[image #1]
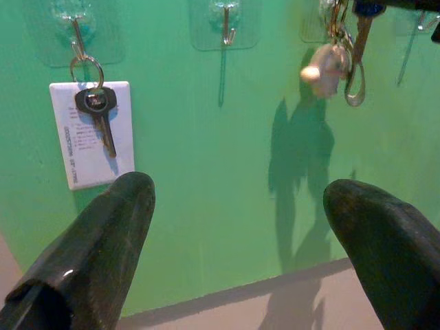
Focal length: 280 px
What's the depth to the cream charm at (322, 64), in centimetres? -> 21.3 cm or so.
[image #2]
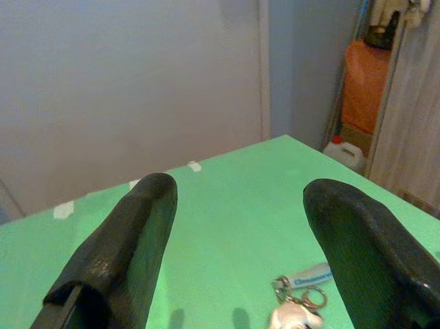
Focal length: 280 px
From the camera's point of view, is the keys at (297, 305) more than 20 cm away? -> Yes
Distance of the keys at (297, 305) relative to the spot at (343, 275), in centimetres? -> It's about 23.6 cm.
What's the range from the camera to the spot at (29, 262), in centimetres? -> 41.3 cm, roughly.
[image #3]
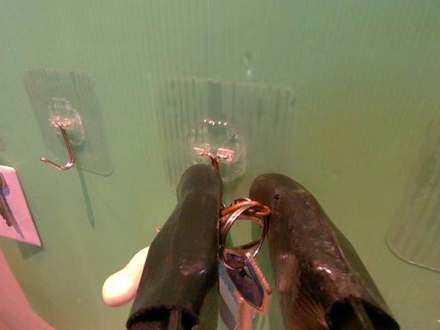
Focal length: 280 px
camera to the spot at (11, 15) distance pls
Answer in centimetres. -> Depth: 13.3 cm.
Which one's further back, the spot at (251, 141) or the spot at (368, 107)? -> the spot at (251, 141)
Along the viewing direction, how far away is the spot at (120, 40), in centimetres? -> It's roughly 11.3 cm from the lens.
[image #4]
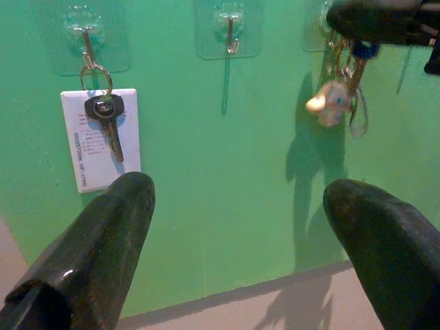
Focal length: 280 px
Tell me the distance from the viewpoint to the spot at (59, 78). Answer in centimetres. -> Approximately 19.7 cm.
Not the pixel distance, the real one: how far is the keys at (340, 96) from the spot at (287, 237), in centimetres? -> They're about 19.2 cm apart.
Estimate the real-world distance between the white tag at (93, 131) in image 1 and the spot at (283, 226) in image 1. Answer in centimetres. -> They're about 23.8 cm apart.
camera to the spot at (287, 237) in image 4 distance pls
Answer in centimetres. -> It's about 35.7 cm away.
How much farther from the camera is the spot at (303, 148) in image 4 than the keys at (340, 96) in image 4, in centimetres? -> Looks like 5.2 cm.
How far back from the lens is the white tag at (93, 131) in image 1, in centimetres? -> That's 20.9 cm.
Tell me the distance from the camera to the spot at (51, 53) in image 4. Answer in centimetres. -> Roughly 18.9 cm.
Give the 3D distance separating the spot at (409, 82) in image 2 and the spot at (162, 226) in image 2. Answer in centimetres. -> 92.7 cm or so.
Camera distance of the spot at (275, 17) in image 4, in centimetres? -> Maybe 22.0 cm.
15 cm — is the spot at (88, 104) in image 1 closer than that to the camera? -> No
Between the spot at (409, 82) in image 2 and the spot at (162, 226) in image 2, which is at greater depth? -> I think the spot at (409, 82) in image 2.
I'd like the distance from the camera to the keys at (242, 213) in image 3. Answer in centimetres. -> 10.1 cm or so.
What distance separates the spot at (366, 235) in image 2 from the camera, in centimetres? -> It's about 6.8 cm away.
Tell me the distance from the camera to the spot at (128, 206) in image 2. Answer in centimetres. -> Somewhere near 7.3 cm.
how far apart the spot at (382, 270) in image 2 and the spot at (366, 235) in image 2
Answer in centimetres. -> Best guess: 0.8 cm.
